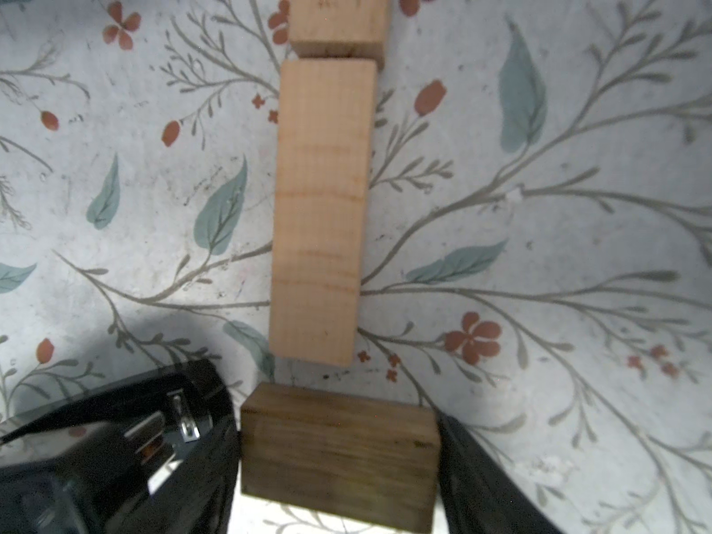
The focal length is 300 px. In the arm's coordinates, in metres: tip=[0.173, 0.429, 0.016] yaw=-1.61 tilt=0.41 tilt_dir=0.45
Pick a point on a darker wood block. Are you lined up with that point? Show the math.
Darker wood block: at (337, 456)
Where the gripper would land: (343, 432)
Error right in the image ≈ 0.001 m
Error up in the image ≈ 0.000 m
Image right, in the arm's axes = (cos(yaw), sin(yaw)) = (cos(-1.61), sin(-1.61)) = (-0.039, -0.999)
Image up, in the arm's axes = (-sin(yaw), cos(yaw)) = (0.999, -0.039)
Move = error right × image right + error up × image up = 0.001 × (-0.039, -0.999) + 0.000 × (0.999, -0.039) = (0.000, -0.001) m
Goal = tip + move = (0.173, 0.429) + (0.000, -0.001) = (0.173, 0.428) m
Length of the move = √(0.000² + (-0.001)²) = 0.001 m
Lined up (within 0.02 m)? 0.001 < 0.02, so yes
